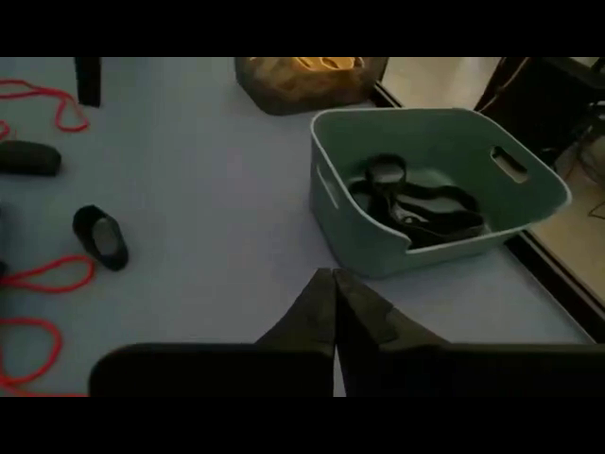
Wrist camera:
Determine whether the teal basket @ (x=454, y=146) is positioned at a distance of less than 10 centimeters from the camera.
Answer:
nope
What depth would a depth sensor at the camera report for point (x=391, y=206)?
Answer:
29.7 centimeters
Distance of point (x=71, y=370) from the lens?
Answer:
18.3 centimeters
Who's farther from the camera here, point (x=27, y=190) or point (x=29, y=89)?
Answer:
point (x=29, y=89)
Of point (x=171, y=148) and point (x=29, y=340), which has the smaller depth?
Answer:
point (x=29, y=340)
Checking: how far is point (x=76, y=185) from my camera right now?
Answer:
27.3 centimeters
